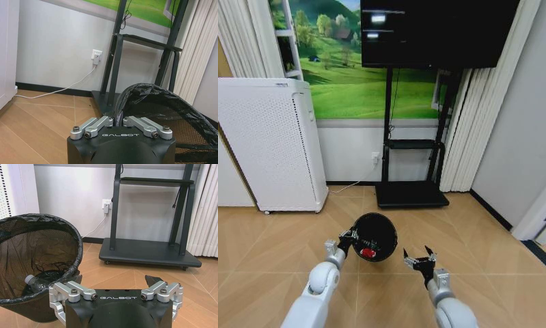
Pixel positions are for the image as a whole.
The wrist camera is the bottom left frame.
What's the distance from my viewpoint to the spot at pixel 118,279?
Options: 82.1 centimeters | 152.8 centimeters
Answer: 82.1 centimeters
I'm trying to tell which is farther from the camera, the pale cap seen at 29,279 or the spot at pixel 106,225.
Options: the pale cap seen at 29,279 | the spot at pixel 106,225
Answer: the spot at pixel 106,225
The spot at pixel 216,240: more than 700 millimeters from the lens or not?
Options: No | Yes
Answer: Yes
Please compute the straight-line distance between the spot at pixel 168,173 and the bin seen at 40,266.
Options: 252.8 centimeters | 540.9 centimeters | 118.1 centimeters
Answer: 118.1 centimeters
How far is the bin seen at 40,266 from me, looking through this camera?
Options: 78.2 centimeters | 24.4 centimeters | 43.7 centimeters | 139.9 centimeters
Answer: 43.7 centimeters
